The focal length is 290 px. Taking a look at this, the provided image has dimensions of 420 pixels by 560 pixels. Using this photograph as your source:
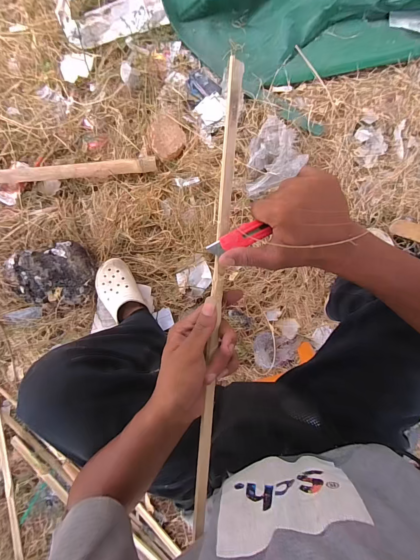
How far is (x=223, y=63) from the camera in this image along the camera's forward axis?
84.0cm

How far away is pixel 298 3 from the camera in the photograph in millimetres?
788

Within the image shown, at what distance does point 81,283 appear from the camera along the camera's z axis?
76.9cm

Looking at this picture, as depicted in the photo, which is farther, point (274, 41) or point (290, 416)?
point (274, 41)

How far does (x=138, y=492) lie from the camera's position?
1.170ft

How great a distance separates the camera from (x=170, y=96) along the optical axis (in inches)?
32.67

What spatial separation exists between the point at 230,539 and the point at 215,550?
0.059ft

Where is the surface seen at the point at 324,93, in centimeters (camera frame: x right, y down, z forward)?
(31.2, -50.8, 78.8)

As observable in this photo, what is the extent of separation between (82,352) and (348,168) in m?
0.754

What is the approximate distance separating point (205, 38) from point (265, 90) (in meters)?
0.254

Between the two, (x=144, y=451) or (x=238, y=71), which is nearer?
(x=238, y=71)

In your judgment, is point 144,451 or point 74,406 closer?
point 144,451

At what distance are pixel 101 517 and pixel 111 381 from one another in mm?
150

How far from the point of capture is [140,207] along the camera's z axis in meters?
0.814

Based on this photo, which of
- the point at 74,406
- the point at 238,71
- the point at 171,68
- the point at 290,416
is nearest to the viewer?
the point at 238,71

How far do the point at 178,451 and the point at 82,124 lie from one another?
903mm

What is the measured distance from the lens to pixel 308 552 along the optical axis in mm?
234

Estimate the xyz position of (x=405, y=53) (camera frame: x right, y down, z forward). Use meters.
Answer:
(0.501, -0.579, 0.740)

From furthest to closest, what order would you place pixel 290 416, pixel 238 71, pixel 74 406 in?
pixel 290 416
pixel 74 406
pixel 238 71

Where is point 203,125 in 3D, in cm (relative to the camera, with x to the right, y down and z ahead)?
(-1.8, -44.2, 82.7)

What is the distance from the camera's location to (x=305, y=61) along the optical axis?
787 millimetres

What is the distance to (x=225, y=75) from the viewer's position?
2.727 ft

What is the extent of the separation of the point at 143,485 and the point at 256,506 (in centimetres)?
14.0
